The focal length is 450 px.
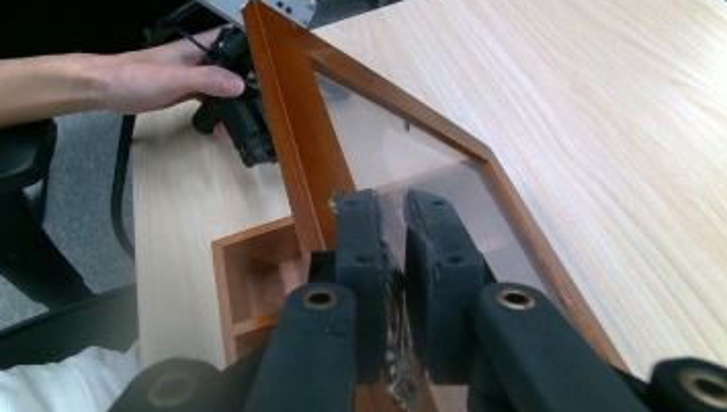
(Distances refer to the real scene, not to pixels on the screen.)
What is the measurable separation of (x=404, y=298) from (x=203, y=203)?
0.323 metres

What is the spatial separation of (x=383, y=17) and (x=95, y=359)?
1.494 feet

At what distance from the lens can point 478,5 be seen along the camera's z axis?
48.4 cm

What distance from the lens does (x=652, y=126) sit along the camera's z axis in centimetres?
37.4

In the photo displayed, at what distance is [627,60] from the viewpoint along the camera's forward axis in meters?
0.416

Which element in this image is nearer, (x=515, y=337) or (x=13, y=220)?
(x=515, y=337)

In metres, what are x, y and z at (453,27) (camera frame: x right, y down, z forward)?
(0.095, -0.189, 0.470)

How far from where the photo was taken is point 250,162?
340 millimetres

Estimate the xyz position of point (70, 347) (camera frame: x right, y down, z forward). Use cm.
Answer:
(-31.5, 15.2, 46.8)

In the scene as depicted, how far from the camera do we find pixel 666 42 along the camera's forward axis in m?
0.423

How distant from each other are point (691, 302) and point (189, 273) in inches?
14.06

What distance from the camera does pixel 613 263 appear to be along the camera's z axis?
0.317 meters

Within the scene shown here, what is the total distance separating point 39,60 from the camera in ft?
1.102

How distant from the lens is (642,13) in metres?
0.447

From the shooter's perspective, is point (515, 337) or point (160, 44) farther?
point (160, 44)

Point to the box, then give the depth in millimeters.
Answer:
(252, 271), 331 millimeters

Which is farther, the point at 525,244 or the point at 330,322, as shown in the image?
the point at 525,244

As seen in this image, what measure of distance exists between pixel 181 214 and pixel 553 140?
32.4 cm

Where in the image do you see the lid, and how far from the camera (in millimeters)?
[297,117], 167 millimeters
